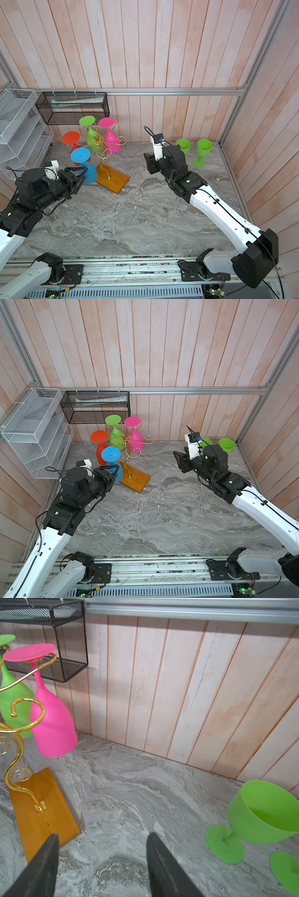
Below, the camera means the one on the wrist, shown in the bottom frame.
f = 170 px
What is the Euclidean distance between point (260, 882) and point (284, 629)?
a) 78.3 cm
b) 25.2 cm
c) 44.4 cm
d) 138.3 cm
c
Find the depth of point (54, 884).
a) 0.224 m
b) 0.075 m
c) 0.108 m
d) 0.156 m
b
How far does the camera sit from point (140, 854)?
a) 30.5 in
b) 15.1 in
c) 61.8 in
b
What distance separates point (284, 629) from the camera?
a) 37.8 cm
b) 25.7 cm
a
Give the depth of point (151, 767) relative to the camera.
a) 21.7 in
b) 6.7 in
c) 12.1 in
a
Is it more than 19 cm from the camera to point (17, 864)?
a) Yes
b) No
a
